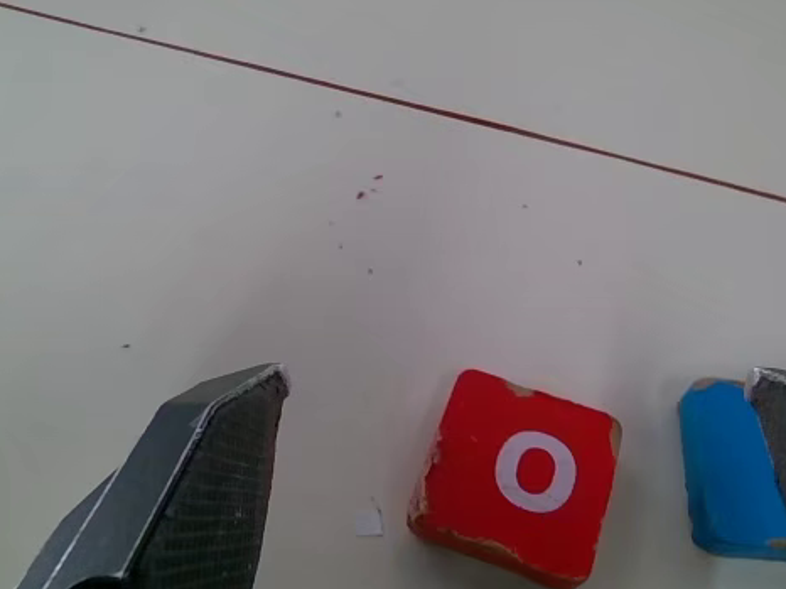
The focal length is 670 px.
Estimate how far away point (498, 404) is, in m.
0.122
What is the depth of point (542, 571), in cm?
11.0
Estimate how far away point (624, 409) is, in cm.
13.6
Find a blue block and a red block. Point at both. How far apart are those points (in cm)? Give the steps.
Blue block: pixel (737, 512), depth ≈ 11.9 cm
Red block: pixel (513, 491), depth ≈ 11.4 cm
Difference in the image plane ≈ 4.2 cm
Depth difference = 11.9 − 11.4 = 0.5 cm
Distance = √(difference in the image plane² + depth difference²) = √(4.2² + 0.5²) = 4.2 cm
